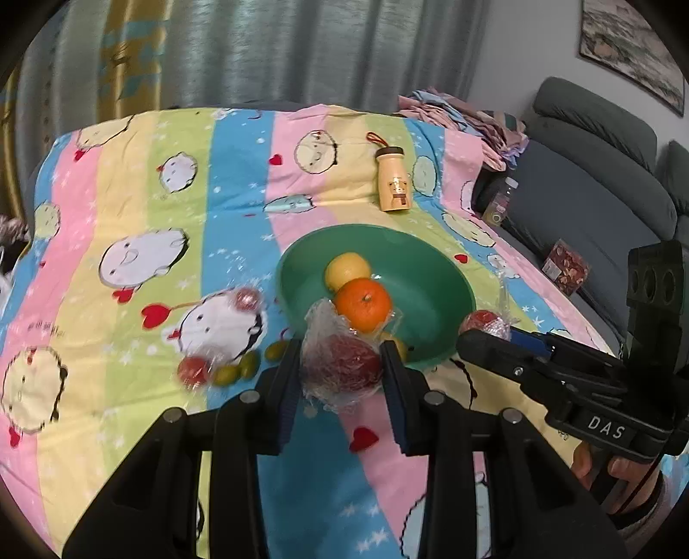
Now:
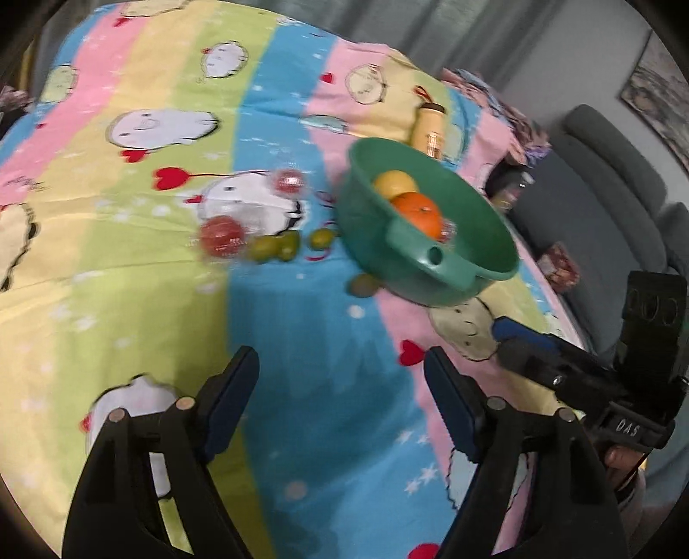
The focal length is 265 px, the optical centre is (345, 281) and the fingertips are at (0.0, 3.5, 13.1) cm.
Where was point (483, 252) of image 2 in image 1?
[449, 309]
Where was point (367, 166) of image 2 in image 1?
[316, 258]
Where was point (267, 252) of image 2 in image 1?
[229, 378]
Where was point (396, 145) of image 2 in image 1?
[339, 228]
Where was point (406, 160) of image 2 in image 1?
[354, 239]
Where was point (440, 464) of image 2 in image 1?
[391, 528]
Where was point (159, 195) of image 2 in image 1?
[149, 334]
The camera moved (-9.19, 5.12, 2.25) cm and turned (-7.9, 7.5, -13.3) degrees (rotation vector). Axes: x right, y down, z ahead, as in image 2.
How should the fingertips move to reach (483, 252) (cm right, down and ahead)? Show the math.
In image 1: (449, 309)
Lens distortion: too large to triangulate
Depth ≈ 29.2 cm
Right of the camera ≈ 16.9 cm
Down from the camera ≈ -3.5 cm
Offset = (right, down, depth) − fingertips = (16.9, -3.5, 29.2) − (0.0, 3.5, 13.1) = (16.9, -7.0, 16.1) cm
Between the fingers? no
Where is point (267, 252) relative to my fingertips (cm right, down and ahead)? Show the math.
In image 1: (229, 378)
Lens distortion: too large to triangulate
Depth ≈ 18.1 cm
Right of the camera ≈ -5.6 cm
Down from the camera ≈ -2.1 cm
Offset = (right, down, depth) − fingertips = (-5.6, -2.1, 18.1) − (0.0, 3.5, 13.1) = (-5.6, -5.6, 5.0) cm
Between the fingers? no
